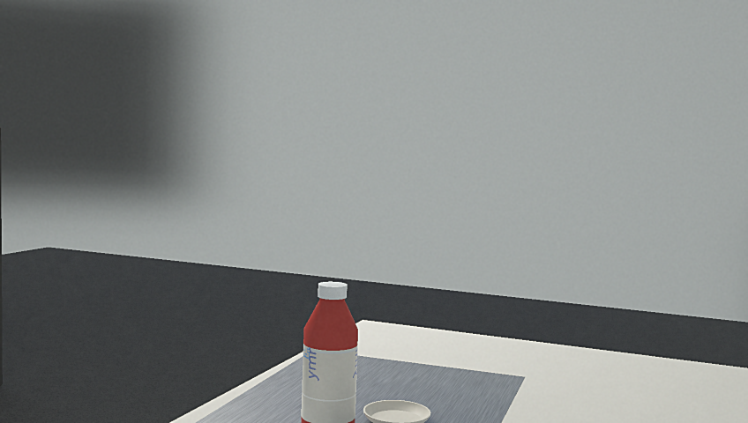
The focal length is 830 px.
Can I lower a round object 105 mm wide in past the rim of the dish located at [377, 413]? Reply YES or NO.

NO

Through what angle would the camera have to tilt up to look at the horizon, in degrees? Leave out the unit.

6

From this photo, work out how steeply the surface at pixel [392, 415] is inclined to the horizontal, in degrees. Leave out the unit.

0

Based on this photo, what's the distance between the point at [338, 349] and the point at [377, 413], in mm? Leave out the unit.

126

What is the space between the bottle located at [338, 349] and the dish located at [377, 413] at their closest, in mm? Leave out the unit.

15

